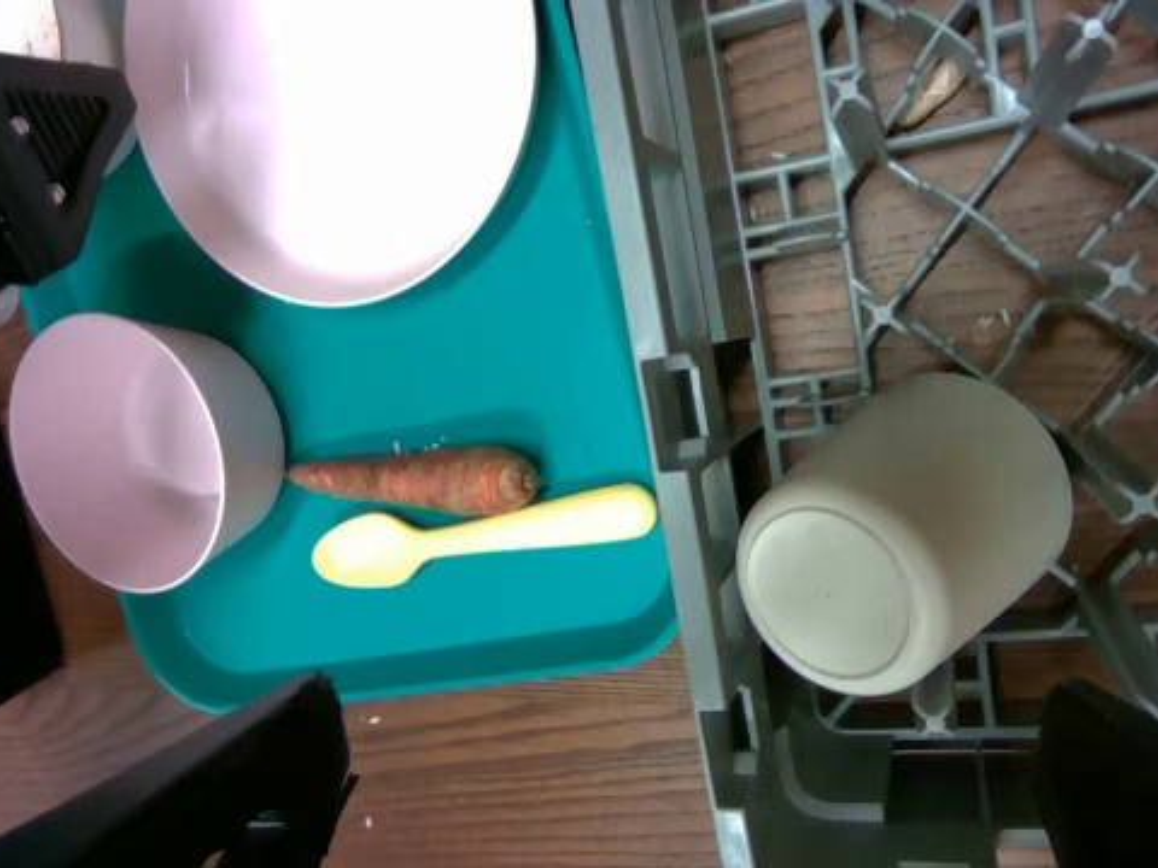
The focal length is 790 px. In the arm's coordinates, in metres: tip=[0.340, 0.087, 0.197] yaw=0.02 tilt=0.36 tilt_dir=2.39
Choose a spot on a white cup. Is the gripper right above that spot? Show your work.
White cup: pixel (901, 538)
Spot straight below the gripper: (793, 507)
Offset right in the image ~ 0.024 m
Offset up in the image ~ -0.002 m
Image right, in the arm's axes = (cos(yaw), sin(yaw)) = (cos(0.02), sin(0.02)) = (1.000, 0.020)
Image up, in the arm's axes = (-sin(yaw), cos(yaw)) = (-0.020, 1.000)
Move = offset right * image right + offset up * image up = 0.024 * (1.000, 0.020) + (-0.002) * (-0.020, 1.000) = (0.024, -0.002) m
Goal = tip + move = (0.340, 0.087) + (0.024, -0.002) = (0.364, 0.085) m
Length of the move = sqrt(0.024**2 + (-0.002)**2) = 0.024 m
Lined up (within 0.02 m)? 0.024 >= 0.02, so no
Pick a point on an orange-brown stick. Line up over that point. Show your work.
Orange-brown stick: pixel (478, 481)
Spot straight below the gripper: (793, 507)
Offset right in the image ~ -0.133 m
Offset up in the image ~ -0.023 m (as if seen from straight overhead; perspective puts the point's pixel above the landing spot)
Image right, in the arm's axes = (cos(yaw), sin(yaw)) = (cos(0.02), sin(0.02)) = (1.000, 0.020)
Image up, in the arm's axes = (-sin(yaw), cos(yaw)) = (-0.020, 1.000)
Move = offset right * image right + offset up * image up = -0.133 * (1.000, 0.020) + (-0.023) * (-0.020, 1.000) = (-0.133, -0.026) m
Goal = tip + move = (0.340, 0.087) + (-0.133, -0.026) = (0.207, 0.061) m
Length of the move = sqrt((-0.133)**2 + (-0.026)**2) = 0.136 m
Lined up to begin with (within 0.02 m)? 0.136 >= 0.02, so no
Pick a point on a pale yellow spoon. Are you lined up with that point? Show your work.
Pale yellow spoon: pixel (375, 550)
Spot straight below the gripper: (793, 507)
Offset right in the image ~ -0.192 m
Offset up in the image ~ -0.061 m
Image right, in the arm's axes = (cos(yaw), sin(yaw)) = (cos(0.02), sin(0.02)) = (1.000, 0.020)
Image up, in the arm's axes = (-sin(yaw), cos(yaw)) = (-0.020, 1.000)
Move = offset right * image right + offset up * image up = -0.192 * (1.000, 0.020) + (-0.061) * (-0.020, 1.000) = (-0.191, -0.065) m
Goal = tip + move = (0.340, 0.087) + (-0.191, -0.065) = (0.149, 0.022) m
Length of the move = sqrt((-0.191)**2 + (-0.065)**2) = 0.202 m
Lined up (within 0.02 m)? 0.202 >= 0.02, so no
